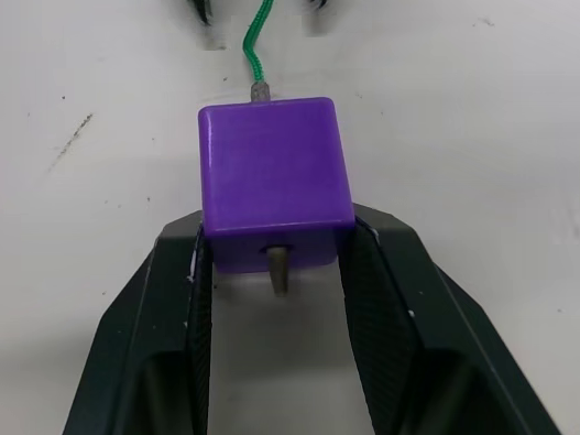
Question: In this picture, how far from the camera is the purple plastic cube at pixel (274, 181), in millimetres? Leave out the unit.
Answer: 82

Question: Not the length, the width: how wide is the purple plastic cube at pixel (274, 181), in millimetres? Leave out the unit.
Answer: 28

